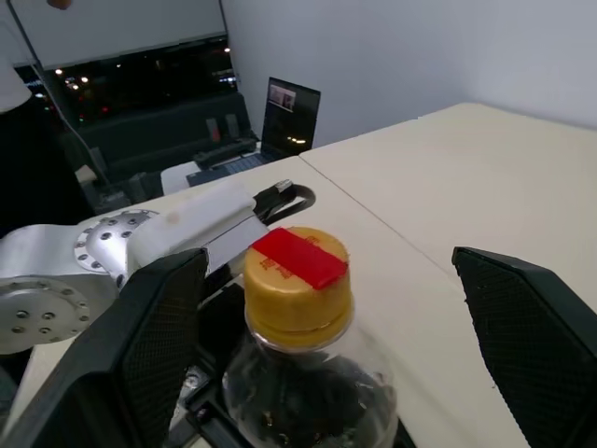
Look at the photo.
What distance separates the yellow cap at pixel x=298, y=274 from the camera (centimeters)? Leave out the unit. 9.3
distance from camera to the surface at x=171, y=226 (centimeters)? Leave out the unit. 12.5
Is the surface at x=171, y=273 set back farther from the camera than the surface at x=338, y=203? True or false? false
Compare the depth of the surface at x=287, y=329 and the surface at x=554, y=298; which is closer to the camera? surface at x=554, y=298
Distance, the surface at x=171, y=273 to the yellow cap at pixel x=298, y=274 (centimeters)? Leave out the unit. 3.1
